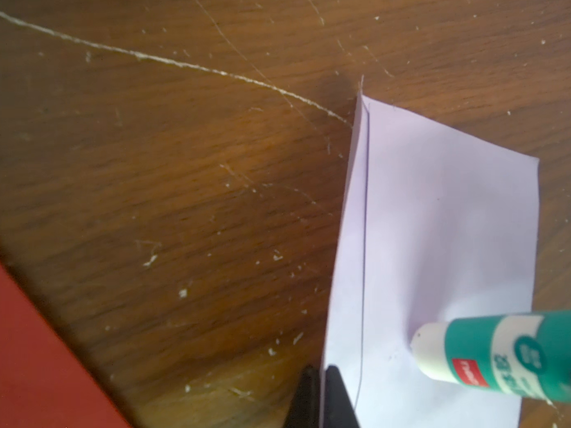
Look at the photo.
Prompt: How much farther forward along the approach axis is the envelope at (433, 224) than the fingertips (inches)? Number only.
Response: 1.8

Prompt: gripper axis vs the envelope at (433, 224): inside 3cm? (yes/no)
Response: no

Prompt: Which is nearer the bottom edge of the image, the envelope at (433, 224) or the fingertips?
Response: the fingertips

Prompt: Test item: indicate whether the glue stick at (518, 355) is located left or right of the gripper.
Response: right

